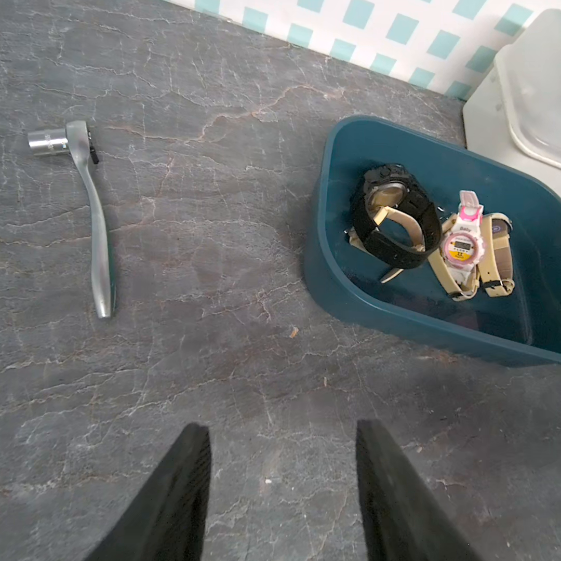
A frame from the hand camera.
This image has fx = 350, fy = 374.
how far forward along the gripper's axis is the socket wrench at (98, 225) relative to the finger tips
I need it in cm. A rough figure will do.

16cm.

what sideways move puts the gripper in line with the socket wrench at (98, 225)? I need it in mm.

123mm left.

